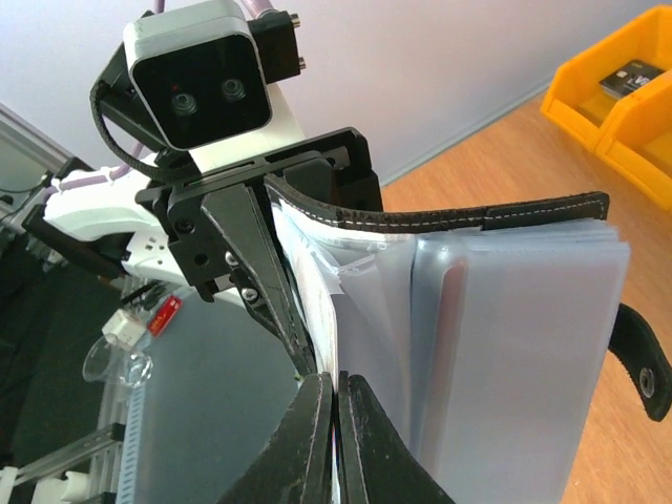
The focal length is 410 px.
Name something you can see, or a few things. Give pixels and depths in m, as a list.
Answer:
- reddish card (454, 315): 0.103 m

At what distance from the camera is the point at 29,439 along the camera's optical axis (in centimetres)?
224.9

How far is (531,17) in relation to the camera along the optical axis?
0.64 metres

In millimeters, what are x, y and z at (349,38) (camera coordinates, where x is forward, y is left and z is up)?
(607, -24, 311)

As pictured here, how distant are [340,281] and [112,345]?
858 mm

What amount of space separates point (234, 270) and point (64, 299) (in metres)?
3.36

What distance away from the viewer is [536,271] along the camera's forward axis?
0.327ft

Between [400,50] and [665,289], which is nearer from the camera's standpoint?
[665,289]

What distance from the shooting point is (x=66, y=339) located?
262.6 centimetres

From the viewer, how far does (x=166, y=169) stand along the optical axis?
9.91 inches

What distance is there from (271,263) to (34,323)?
362.6cm

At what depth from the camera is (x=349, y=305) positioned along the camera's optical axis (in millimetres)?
102

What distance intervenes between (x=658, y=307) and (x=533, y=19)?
1.550 ft

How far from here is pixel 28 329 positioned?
2997mm

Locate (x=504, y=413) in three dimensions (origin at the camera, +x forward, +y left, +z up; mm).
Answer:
(114, -48, -46)

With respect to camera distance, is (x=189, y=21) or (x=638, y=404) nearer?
(x=189, y=21)

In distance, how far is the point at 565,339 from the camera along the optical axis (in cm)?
10.5

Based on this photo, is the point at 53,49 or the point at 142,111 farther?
the point at 53,49
